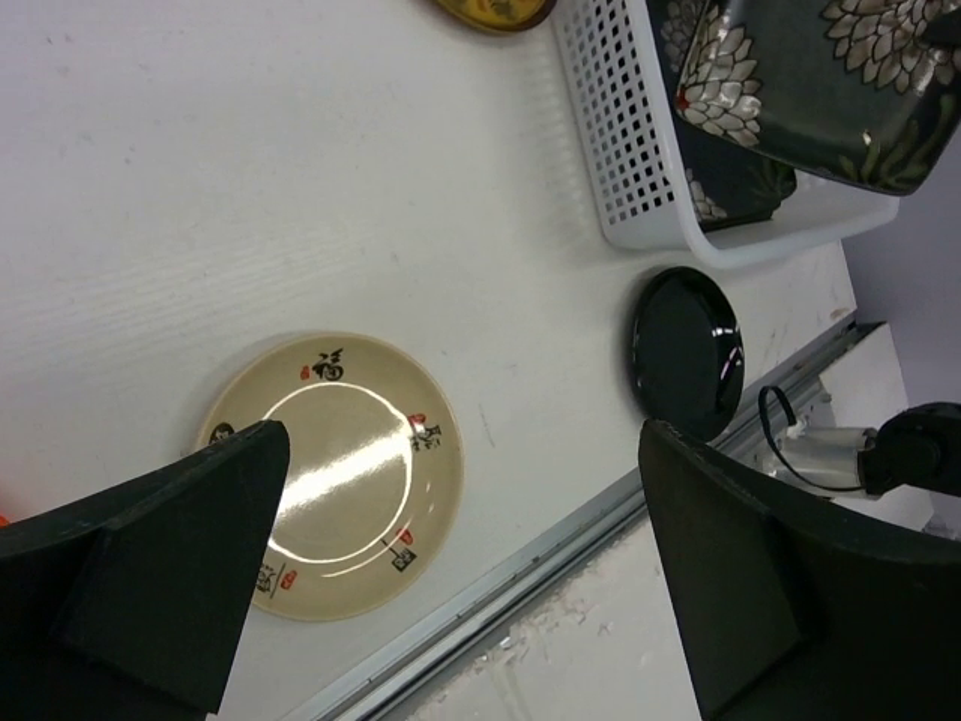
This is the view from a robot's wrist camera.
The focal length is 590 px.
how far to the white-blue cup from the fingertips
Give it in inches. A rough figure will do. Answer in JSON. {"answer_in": null}
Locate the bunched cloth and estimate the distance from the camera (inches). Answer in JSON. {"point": null, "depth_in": null}
Would the hand remain short of the cream plate at <338, 473> following a 7 inches forward move along its axis? Answer in JSON. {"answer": false}
